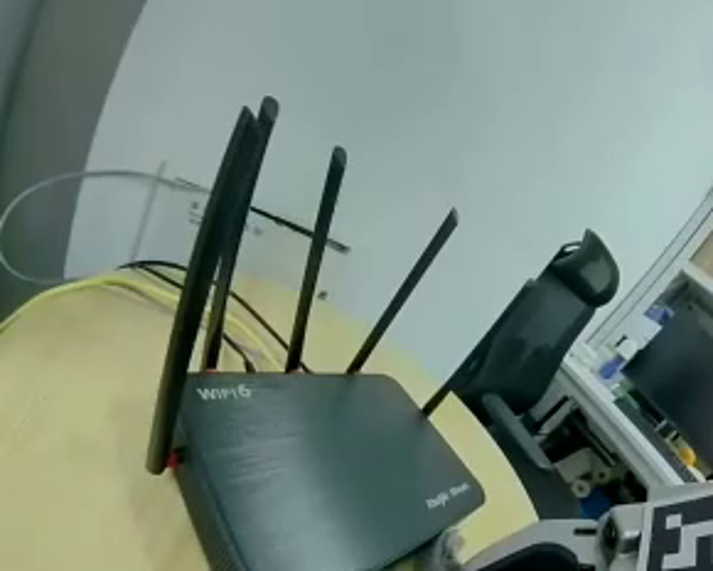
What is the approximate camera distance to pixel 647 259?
152.7 cm

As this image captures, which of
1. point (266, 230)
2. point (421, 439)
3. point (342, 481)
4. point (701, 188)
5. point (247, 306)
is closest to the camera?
point (342, 481)

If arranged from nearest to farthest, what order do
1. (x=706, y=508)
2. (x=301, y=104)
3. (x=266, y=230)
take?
1. (x=706, y=508)
2. (x=301, y=104)
3. (x=266, y=230)

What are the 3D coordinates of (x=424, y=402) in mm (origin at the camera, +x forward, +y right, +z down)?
(499, 96, 163)

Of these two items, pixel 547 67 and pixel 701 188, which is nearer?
pixel 547 67

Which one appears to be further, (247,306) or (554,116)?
(554,116)

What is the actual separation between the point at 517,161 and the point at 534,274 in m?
0.324

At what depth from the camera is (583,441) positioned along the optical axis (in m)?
1.137

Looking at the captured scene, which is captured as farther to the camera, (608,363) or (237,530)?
(608,363)

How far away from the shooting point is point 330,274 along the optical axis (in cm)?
62.6

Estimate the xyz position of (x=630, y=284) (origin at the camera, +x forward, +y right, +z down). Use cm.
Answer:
(159.0, 133.8, -6.8)

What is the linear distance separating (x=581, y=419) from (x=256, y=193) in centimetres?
134.6

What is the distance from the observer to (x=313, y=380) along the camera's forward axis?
322 mm

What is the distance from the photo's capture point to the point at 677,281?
1586 millimetres

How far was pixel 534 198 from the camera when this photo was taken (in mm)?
756

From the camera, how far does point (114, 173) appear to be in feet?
1.475

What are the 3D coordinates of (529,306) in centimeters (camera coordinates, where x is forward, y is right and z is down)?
(107.0, 52.6, 4.8)

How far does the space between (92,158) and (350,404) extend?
0.444 meters

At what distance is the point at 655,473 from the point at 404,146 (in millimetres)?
1299

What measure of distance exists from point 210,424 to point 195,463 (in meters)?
0.031

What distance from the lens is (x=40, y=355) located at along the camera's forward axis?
0.782 ft

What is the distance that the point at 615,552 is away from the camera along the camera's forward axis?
5.64 inches

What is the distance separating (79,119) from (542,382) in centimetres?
141.7
